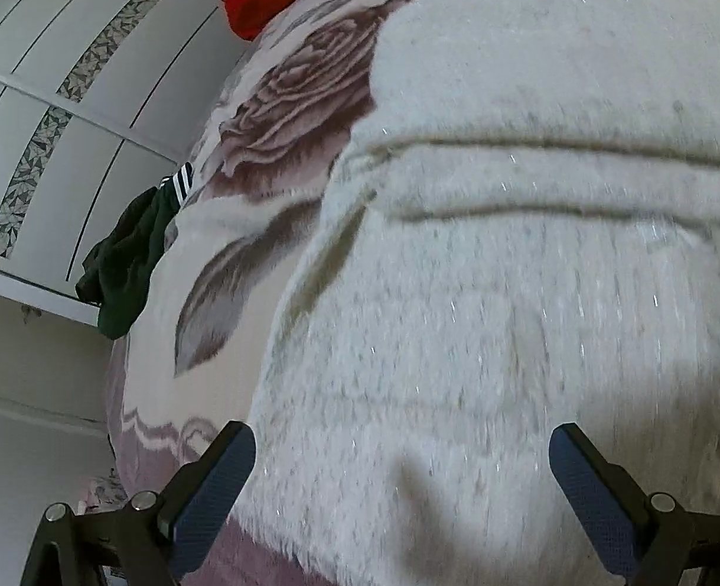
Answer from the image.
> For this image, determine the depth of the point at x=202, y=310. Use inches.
~15.6 in.
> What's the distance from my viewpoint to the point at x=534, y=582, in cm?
~9.4 cm.
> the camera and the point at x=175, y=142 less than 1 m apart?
No.
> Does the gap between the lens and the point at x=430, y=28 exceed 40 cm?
No.
